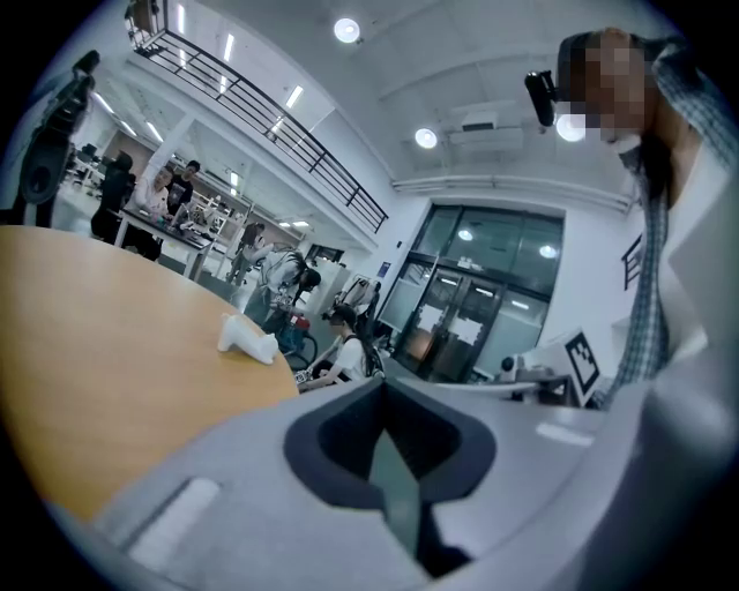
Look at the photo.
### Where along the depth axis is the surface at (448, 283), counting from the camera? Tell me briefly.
The distance from the camera to the surface at (448, 283) is 3.83m.

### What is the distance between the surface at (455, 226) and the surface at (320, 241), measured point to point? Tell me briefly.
Taking depth into account, the surface at (455, 226) and the surface at (320, 241) are 4.22m apart.

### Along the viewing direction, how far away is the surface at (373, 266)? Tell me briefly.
From the lens, the surface at (373, 266) is about 4.98m away.

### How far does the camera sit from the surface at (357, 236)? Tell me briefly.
The distance from the camera to the surface at (357, 236) is 4.57m.

